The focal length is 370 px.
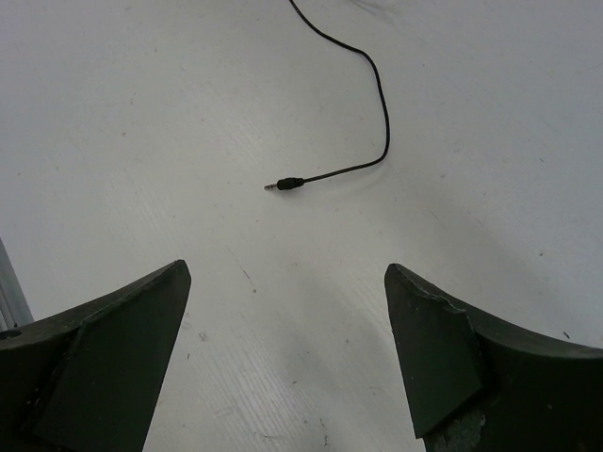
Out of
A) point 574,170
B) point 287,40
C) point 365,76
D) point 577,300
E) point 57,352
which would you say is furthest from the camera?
point 287,40

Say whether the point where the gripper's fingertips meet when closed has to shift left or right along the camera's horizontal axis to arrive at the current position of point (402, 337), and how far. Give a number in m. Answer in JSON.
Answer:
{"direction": "right", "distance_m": 0.042}

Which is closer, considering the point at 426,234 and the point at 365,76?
the point at 426,234

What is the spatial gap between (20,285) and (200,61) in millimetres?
241

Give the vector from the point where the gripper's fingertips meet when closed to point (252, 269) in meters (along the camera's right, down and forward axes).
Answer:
(-0.029, 0.011, 0.118)

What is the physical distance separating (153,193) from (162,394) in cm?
15.2

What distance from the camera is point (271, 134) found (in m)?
0.297

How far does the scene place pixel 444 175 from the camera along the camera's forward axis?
0.871 feet

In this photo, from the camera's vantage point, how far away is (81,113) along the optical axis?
333 millimetres

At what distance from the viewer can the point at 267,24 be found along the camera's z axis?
12.99 inches

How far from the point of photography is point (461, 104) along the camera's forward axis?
0.279 metres

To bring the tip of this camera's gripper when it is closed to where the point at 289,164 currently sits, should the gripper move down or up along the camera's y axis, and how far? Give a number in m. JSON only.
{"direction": "up", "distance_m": 0.069}

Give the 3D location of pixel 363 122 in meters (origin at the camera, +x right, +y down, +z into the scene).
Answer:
(0.048, -0.085, 0.288)

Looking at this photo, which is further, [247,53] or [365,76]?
[247,53]

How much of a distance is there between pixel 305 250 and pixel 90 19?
0.328 meters

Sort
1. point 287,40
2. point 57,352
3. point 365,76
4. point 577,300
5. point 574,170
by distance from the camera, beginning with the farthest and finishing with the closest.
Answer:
1. point 287,40
2. point 365,76
3. point 574,170
4. point 577,300
5. point 57,352

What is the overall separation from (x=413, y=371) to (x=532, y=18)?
0.314 metres

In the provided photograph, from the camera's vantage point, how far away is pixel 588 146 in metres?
0.256

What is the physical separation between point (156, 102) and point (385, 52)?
0.201 m

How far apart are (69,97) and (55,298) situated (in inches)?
7.42

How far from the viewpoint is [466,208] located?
0.842 feet

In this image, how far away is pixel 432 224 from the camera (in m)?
0.257

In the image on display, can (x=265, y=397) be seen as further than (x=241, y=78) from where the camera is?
No

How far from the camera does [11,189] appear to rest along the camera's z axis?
12.62 inches

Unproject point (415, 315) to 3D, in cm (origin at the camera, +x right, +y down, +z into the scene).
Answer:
(3.6, 2.7, 11.6)

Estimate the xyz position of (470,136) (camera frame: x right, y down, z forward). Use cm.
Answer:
(12.5, -7.1, 27.1)

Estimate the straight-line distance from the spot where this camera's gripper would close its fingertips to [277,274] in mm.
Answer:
115
